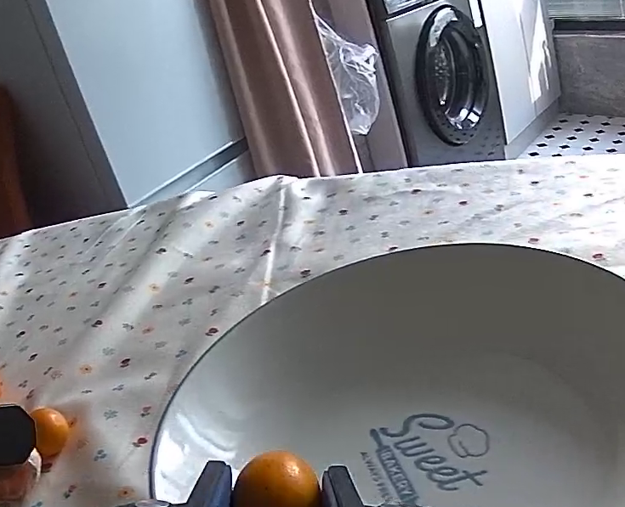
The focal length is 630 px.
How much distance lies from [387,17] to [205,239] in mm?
1302

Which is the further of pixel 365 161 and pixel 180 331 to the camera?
pixel 365 161

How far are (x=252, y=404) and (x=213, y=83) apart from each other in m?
1.060

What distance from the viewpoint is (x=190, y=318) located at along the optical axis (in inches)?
15.25

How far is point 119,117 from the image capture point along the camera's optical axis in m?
1.072

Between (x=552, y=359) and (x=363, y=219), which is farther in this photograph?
(x=363, y=219)

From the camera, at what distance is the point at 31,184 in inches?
48.26

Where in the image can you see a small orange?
(278,498)

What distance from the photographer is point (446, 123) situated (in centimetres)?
184.3

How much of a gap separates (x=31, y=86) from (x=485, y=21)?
59.58 inches

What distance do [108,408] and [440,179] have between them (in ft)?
0.968

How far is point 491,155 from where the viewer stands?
2065mm

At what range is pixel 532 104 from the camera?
2342 millimetres

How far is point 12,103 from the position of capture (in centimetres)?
113.0

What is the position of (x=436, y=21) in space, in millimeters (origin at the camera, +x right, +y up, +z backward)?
(366, 687, -1759)

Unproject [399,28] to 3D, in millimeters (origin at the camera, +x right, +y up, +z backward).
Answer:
(236, 611, -1630)

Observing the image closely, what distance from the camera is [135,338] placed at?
382mm

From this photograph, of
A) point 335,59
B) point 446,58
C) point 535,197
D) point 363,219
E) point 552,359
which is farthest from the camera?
point 446,58
